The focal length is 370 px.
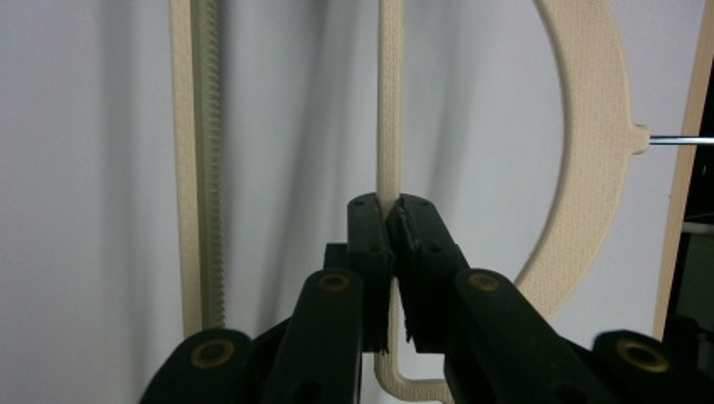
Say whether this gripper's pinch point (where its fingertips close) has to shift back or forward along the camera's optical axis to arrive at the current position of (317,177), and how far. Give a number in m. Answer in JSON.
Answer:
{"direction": "forward", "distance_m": 0.055}

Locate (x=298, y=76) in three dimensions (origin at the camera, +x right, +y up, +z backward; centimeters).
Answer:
(-2.5, 5.5, -15.9)

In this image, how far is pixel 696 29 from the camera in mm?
332

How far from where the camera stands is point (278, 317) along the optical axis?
6.45 inches

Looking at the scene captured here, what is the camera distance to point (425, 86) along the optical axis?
19.2 centimetres

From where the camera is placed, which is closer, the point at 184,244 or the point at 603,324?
the point at 184,244

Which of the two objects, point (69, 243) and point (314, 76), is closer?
point (69, 243)

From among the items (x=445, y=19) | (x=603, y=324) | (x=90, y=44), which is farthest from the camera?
(x=603, y=324)

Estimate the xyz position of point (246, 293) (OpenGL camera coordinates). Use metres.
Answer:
(-0.047, -0.039, -0.156)

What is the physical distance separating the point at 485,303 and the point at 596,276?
288mm

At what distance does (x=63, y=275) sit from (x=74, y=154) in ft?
0.139

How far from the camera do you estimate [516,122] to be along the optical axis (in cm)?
22.7

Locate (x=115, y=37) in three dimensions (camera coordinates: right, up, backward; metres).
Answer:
(-0.085, 0.058, -0.127)

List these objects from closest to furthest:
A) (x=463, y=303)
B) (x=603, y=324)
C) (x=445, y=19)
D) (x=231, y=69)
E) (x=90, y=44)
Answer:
(x=463, y=303) < (x=90, y=44) < (x=231, y=69) < (x=445, y=19) < (x=603, y=324)

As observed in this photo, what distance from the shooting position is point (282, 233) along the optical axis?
161mm

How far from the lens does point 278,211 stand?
0.160 metres

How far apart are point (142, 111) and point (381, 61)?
0.096 m

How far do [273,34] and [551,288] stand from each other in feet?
0.455

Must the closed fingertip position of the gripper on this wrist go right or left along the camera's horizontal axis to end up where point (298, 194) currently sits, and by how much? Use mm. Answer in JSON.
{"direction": "left", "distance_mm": 34}

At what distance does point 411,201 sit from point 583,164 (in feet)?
0.135

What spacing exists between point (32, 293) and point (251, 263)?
73mm

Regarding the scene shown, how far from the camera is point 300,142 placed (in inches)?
6.38

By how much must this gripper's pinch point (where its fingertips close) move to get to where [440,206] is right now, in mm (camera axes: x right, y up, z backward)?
(38, 4, -90)

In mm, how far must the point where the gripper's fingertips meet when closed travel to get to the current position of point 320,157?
66

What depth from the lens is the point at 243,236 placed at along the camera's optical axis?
0.504ft

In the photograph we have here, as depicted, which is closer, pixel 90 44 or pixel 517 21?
pixel 90 44

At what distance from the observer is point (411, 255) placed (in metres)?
0.077
